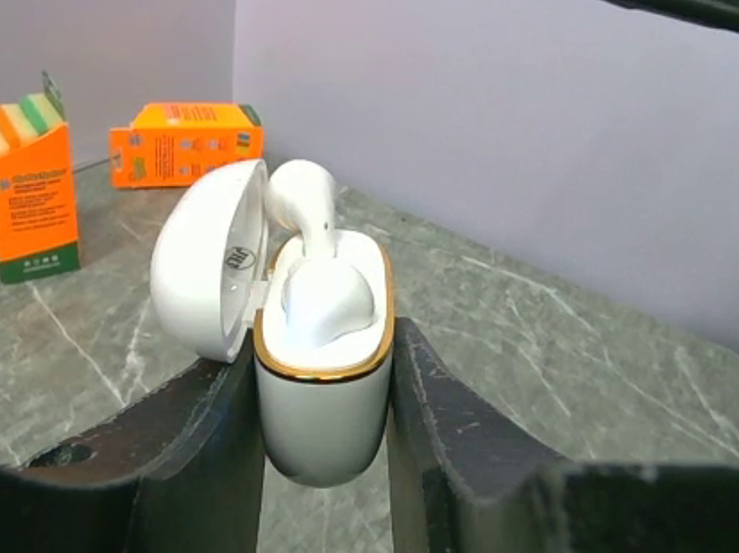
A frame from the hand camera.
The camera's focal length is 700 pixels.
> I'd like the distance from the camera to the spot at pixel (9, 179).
0.546 metres.
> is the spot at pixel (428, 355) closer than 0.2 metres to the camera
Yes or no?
Yes.
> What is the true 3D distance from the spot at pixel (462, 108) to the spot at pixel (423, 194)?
0.120 metres.
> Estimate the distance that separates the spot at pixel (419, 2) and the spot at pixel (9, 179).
0.442 metres.
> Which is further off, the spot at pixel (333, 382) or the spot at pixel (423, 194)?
The spot at pixel (423, 194).
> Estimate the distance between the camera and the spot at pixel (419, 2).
0.732 metres.
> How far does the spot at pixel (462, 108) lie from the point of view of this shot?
0.758 metres.
